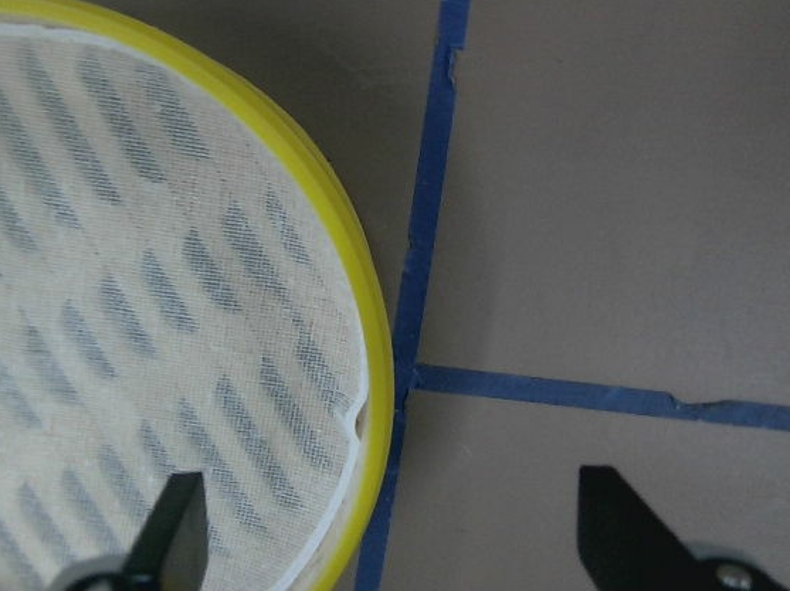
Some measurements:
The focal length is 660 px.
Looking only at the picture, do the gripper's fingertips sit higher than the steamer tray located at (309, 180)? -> No.
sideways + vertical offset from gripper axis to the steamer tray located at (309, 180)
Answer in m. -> The gripper should go 0.020 metres to the left and 0.074 metres up.
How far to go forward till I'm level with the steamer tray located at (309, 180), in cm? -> Roughly 3.3 centimetres.
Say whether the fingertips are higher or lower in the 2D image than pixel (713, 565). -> In the 2D image, the fingertips appear higher than pixel (713, 565).
